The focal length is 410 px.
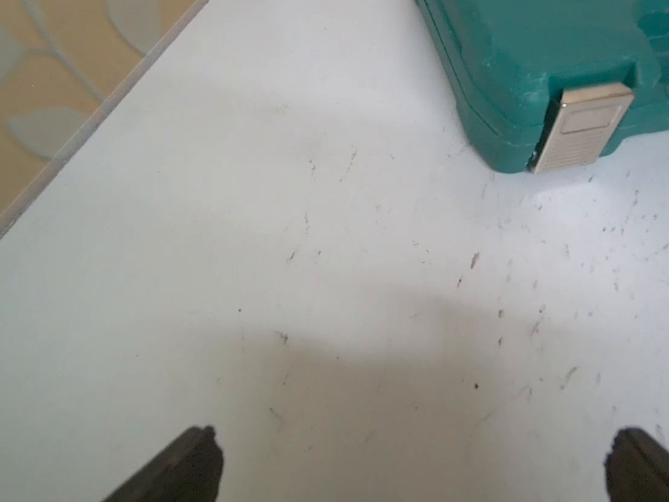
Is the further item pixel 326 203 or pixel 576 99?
pixel 326 203

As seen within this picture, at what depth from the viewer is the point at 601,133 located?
0.152 m

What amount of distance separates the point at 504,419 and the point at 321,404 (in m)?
0.065

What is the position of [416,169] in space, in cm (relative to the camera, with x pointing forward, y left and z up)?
(19.1, -4.1, 3.7)

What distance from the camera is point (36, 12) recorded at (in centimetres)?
24.9

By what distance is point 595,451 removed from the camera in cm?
12.7

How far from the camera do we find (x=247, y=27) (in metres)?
0.274

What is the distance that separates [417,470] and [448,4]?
0.185 m

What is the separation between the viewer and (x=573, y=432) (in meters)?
0.131

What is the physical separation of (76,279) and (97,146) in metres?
0.078

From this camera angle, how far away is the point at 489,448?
0.135 meters

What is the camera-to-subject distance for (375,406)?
14.8 centimetres

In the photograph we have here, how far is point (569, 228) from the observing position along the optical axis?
16.4 cm

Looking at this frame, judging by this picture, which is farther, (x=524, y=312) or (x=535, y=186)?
(x=535, y=186)

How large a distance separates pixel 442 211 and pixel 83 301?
15.3 centimetres

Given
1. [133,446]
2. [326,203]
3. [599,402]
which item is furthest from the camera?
[326,203]

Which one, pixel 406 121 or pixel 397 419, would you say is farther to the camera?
pixel 406 121

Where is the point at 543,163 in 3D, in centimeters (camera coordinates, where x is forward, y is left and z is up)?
(16.5, -9.4, 3.7)

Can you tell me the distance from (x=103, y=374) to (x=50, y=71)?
0.185 metres

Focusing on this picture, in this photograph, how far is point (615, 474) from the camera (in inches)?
3.36

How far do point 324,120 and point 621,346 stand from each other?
6.69 inches

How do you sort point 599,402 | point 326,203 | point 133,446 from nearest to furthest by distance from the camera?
point 599,402 < point 133,446 < point 326,203

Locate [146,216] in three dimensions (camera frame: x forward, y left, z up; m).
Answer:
(0.208, 0.083, 0.016)
